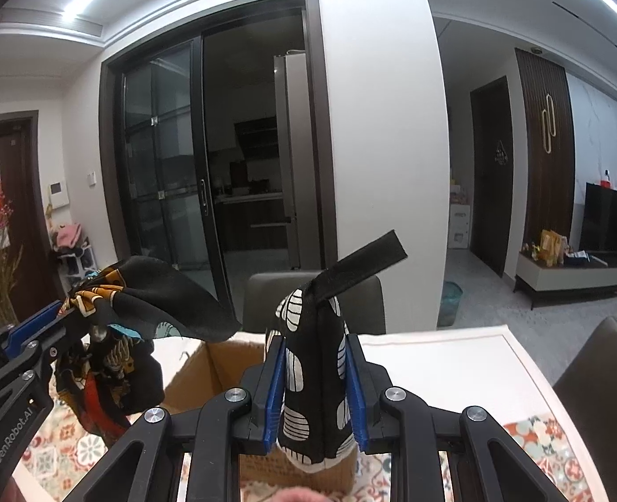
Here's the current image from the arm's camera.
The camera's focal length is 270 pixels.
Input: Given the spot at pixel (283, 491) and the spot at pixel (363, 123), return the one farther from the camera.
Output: spot at pixel (363, 123)
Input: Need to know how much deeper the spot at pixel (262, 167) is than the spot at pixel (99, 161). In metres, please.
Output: 2.11
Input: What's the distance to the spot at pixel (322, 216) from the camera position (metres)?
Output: 1.35
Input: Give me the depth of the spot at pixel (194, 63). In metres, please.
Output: 1.25
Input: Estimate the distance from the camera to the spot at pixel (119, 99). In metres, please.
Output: 1.35
